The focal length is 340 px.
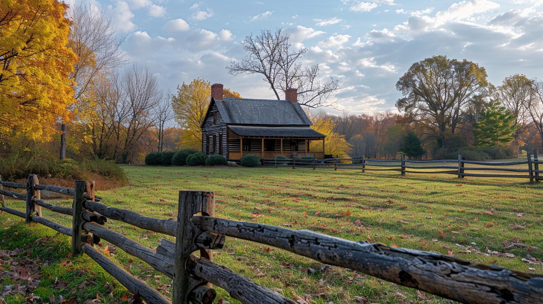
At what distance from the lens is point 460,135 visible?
1937 inches

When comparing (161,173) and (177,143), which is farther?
(177,143)

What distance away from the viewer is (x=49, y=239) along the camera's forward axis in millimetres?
6598

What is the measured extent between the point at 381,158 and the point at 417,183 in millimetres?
55301

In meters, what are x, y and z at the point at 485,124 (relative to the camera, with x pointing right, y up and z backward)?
(29.31, 3.70, -46.91)

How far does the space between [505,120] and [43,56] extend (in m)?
51.5

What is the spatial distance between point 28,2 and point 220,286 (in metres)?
16.4

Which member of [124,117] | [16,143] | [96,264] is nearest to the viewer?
[96,264]

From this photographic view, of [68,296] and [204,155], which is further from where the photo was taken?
[204,155]

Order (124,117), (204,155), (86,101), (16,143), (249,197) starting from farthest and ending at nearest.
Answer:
(124,117), (204,155), (86,101), (16,143), (249,197)

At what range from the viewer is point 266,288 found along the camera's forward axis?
267 cm

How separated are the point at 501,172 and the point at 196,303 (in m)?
26.8

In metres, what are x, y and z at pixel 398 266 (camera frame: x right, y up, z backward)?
(0.69, -0.62, -1.86)

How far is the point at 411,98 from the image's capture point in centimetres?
5156

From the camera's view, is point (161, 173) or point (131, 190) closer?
point (131, 190)

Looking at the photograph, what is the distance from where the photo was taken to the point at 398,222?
8.04 metres

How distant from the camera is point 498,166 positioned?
29453 millimetres

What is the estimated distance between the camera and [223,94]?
59.8 meters

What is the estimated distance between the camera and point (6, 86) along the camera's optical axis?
13836 millimetres

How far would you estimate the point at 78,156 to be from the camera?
1355 inches

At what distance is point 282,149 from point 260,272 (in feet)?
97.3

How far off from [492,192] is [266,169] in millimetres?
17982

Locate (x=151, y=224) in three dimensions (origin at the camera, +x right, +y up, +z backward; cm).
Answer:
(-138, -83, -394)
